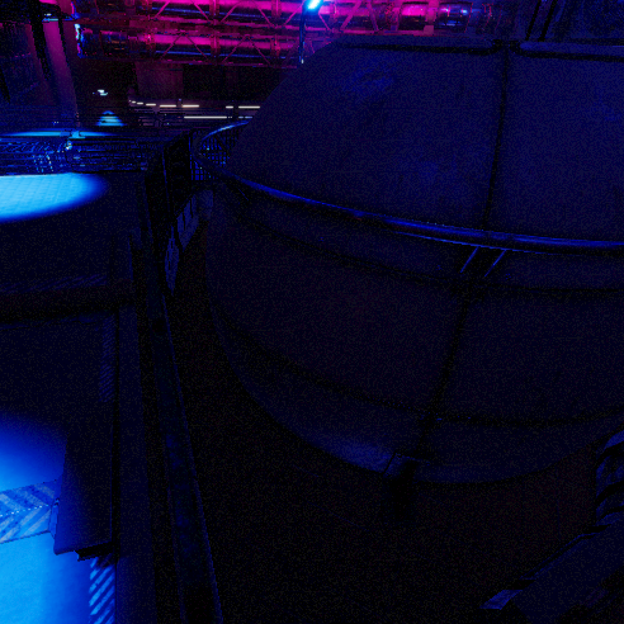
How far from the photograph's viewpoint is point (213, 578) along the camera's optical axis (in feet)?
13.3

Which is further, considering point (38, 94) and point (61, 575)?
point (38, 94)

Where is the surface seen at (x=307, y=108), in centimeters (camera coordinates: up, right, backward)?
(236, -8, -499)

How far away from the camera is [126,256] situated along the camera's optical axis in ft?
32.0

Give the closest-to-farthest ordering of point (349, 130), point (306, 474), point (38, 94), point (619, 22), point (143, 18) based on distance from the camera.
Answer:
1. point (349, 130)
2. point (306, 474)
3. point (619, 22)
4. point (143, 18)
5. point (38, 94)

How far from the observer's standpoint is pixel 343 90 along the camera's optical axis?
4.82 meters

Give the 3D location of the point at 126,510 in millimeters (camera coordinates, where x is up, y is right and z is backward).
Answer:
(-2583, -2413, -4879)

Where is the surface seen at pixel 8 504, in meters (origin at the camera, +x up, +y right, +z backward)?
(-2.55, -4.03, -4.86)

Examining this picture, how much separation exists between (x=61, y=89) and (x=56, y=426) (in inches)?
1841

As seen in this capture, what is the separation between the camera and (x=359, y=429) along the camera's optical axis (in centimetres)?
508

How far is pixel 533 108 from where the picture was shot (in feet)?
13.9

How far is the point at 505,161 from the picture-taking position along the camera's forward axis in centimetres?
412

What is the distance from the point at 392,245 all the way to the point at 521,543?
4203mm

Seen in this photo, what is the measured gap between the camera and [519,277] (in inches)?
161

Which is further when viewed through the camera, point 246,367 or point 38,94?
point 38,94

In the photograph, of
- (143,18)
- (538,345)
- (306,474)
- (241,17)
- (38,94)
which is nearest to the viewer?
(538,345)

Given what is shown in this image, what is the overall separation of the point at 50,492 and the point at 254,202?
4.77m

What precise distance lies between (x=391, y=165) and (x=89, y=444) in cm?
503

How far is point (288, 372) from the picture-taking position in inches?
204

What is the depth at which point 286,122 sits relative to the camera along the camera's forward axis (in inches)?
204

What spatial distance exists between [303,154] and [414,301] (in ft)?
6.88

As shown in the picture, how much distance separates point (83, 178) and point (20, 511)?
1414 cm
